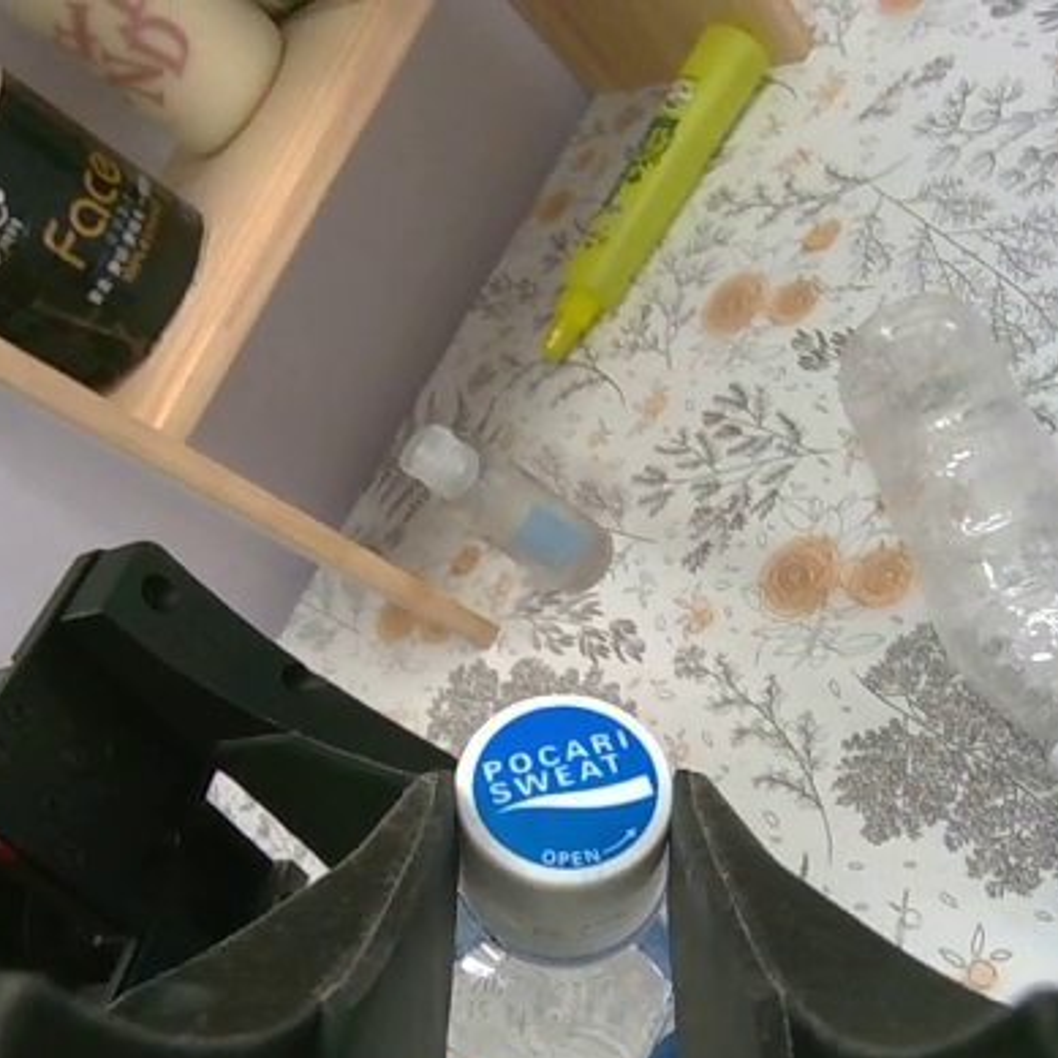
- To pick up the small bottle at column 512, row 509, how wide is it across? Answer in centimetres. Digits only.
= 3.6
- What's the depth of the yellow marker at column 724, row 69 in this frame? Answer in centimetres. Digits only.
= 60.7
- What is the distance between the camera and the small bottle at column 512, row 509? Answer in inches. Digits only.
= 20.1
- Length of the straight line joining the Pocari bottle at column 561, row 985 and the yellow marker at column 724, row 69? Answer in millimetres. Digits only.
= 600
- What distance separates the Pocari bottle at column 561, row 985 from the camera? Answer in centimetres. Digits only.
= 15.9
